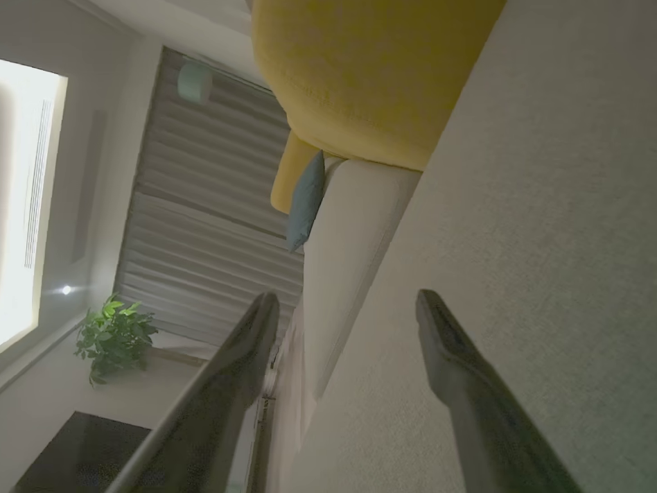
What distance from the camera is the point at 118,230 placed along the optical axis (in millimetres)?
3822

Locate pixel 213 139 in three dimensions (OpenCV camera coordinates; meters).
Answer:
(-1.183, -1.097, 3.678)

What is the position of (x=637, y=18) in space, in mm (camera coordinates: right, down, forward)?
(175, -130, 187)

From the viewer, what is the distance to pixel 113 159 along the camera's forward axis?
364.2 cm

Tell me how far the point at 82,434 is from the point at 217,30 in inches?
114.81

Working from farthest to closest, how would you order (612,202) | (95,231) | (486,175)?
1. (95,231)
2. (486,175)
3. (612,202)

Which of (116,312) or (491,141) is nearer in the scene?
(491,141)

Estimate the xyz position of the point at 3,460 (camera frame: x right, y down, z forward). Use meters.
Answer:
(-2.227, 1.457, 2.190)

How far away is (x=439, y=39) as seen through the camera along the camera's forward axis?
512 millimetres

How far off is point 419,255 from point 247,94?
3694 mm

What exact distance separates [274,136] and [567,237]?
3757mm

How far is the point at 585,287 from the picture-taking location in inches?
6.29

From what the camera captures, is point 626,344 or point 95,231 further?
point 95,231

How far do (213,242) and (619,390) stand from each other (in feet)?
13.310

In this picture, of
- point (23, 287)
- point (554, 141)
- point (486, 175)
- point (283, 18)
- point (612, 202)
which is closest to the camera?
point (612, 202)

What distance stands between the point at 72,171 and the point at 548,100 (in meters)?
3.868

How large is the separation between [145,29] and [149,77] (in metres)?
0.633

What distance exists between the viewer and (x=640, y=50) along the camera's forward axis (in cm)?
17.8

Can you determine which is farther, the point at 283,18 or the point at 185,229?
the point at 185,229

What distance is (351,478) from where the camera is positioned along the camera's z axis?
307mm

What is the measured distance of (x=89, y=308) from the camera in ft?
13.278

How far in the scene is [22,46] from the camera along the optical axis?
2258 millimetres

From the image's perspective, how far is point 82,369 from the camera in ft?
10.400
